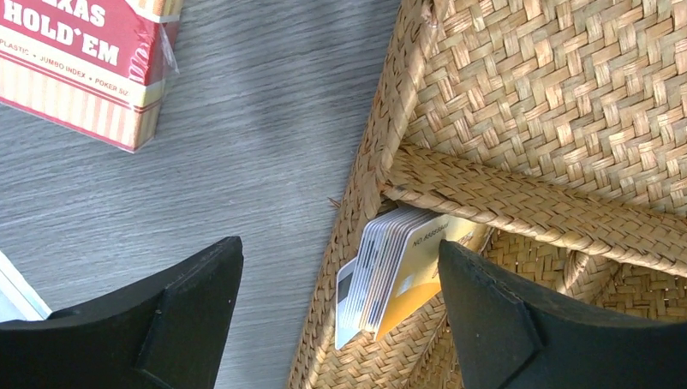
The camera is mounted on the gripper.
Prompt: What depth would a depth sensor at the camera report for point (588, 48)?
Response: 0.158 metres from the camera.

Prompt: What is the true 3D distance from point (641, 8) to the woven tray at (582, 94)? It may not be in the frame, in which case answer "none".
Response: Best guess: 0.037 metres.

